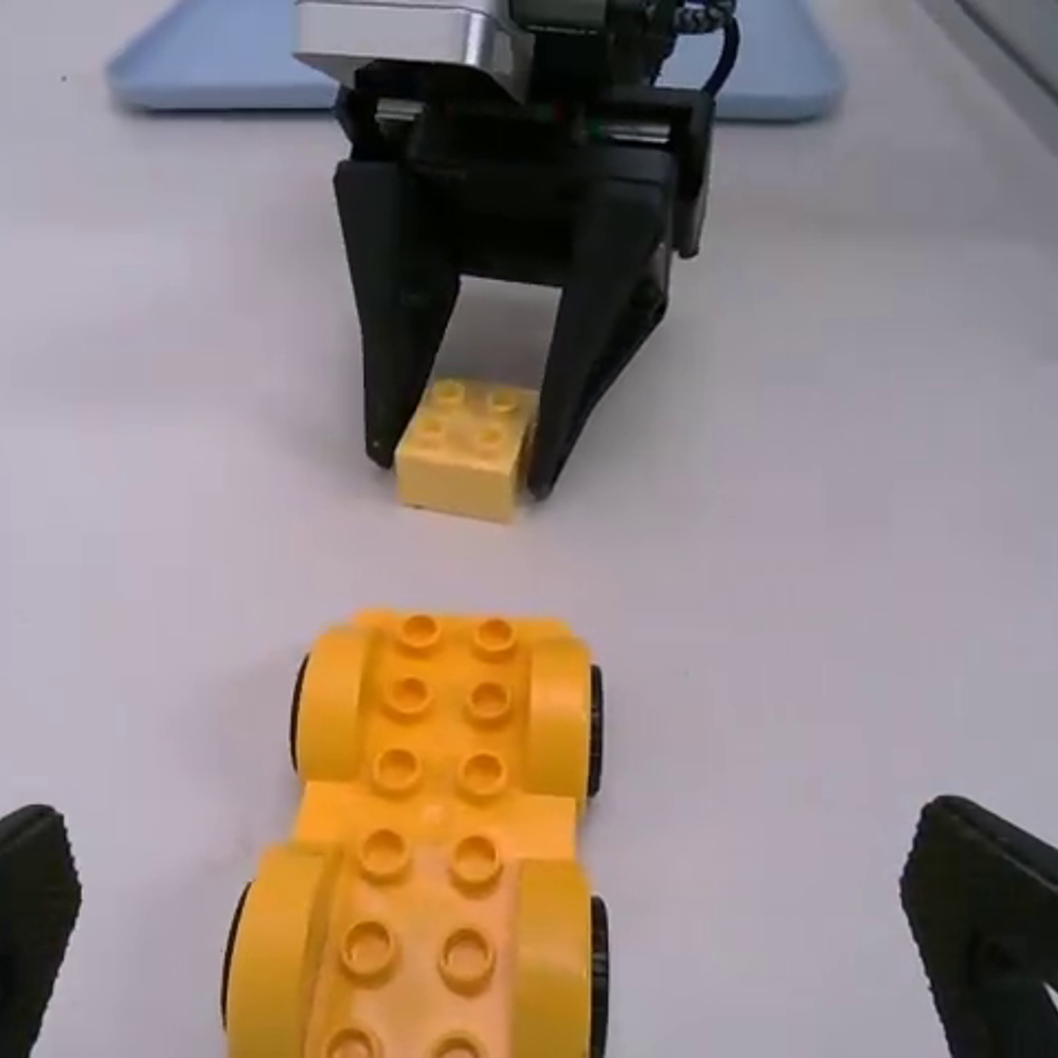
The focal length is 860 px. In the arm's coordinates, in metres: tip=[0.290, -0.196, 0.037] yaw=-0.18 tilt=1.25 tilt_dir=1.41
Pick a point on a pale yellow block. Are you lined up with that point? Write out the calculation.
Pale yellow block: at (461, 452)
Spot straight below the gripper: (516, 1003)
Offset right in the picture ≈ -0.012 m
Offset up in the picture ≈ 0.136 m
Picture right, in the arm's axes = (cos(yaw), sin(yaw)) = (cos(-0.18), sin(-0.18)) = (0.984, -0.179)
Picture up, in the arm's axes = (-sin(yaw), cos(yaw)) = (0.179, 0.984)
Move = offset right * picture right + offset up * picture up = -0.012 * (0.984, -0.179) + 0.136 * (0.179, 0.984) = (0.013, 0.136) m
New position = tip + move = (0.290, -0.196) + (0.013, 0.136) = (0.303, -0.060) m
Length of the move = sqrt(0.013^2 + 0.136^2) = 0.137 m
Lined up (within 0.02 m)? 0.137 >= 0.02, so no
